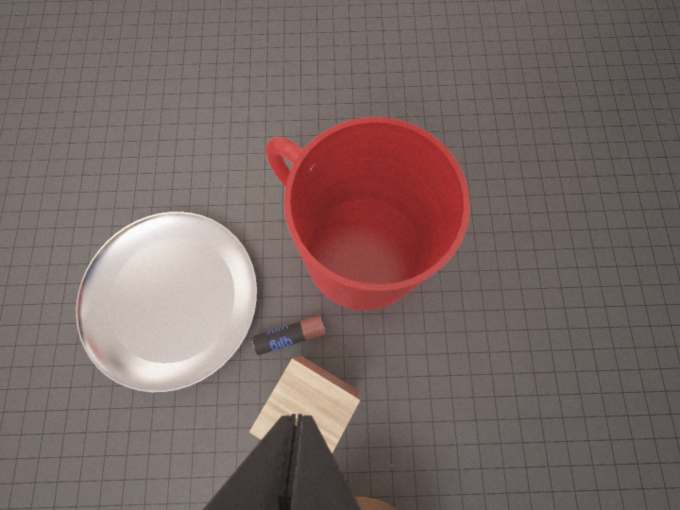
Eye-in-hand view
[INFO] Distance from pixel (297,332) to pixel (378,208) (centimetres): 11.3 cm
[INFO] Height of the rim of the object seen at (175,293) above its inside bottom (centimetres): 0.8 cm
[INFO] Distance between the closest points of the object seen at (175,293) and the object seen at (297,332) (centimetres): 0.5 cm
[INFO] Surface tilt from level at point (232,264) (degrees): 16°
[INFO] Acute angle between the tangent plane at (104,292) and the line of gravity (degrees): 73°
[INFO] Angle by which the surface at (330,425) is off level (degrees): 0°
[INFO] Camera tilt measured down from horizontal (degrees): 76°
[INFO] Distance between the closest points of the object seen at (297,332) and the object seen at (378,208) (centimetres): 1.4 cm
